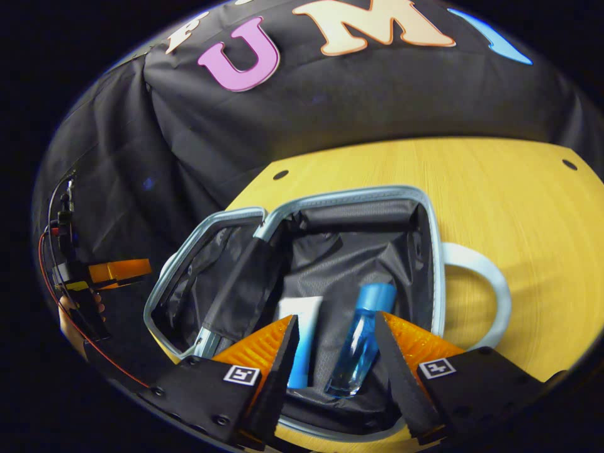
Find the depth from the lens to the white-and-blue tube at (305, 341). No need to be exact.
around 0.20 m

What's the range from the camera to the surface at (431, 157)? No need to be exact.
around 0.38 m

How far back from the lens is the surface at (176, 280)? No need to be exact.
around 0.37 m

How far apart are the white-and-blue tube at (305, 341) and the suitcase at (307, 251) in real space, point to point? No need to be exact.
around 0.16 m

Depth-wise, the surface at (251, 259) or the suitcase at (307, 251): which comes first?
the surface at (251, 259)

